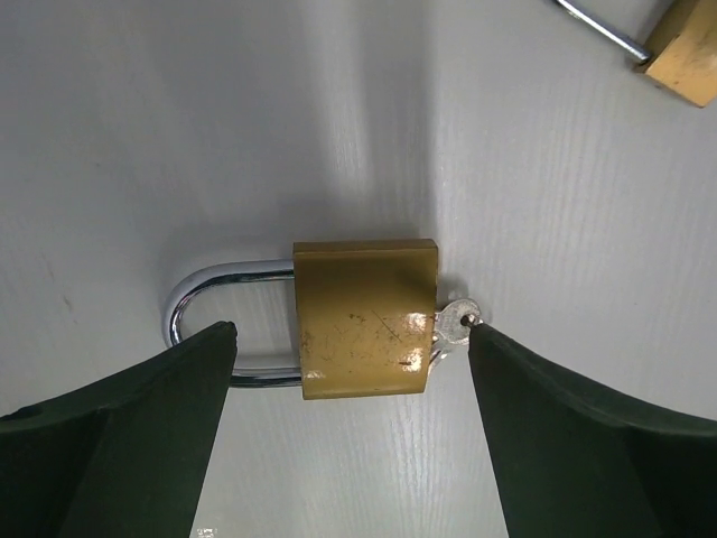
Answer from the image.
The spot at x=180, y=445 nearer to the lens than the spot at x=216, y=316?
A) No B) Yes
B)
Report the depth value at the spot at x=287, y=166.
A) 8.1 cm B) 14.4 cm C) 4.6 cm
B)
depth from camera for the spot at x=511, y=279
A) 17.5 cm B) 51.2 cm C) 10.2 cm D) 29.9 cm
A)
Using depth, how far is the spot at x=216, y=316 from the spot at x=259, y=279?
A) 2.5 cm B) 1.3 cm C) 0.6 cm D) 0.3 cm
A)
